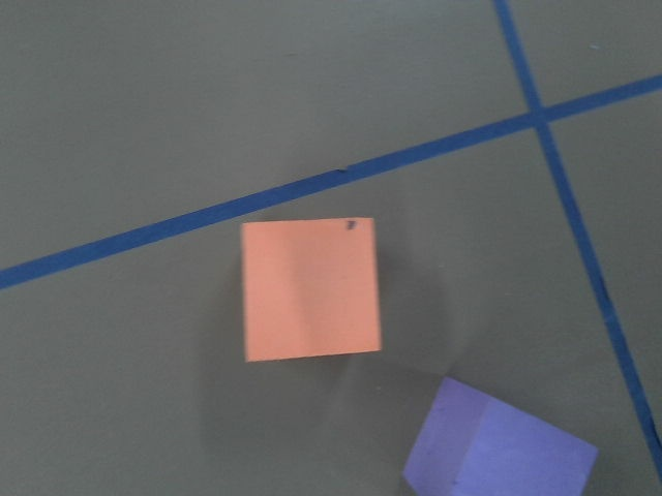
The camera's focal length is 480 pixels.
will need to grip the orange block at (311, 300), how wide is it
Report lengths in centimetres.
6.0 cm.
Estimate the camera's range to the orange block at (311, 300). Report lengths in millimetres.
216 mm.
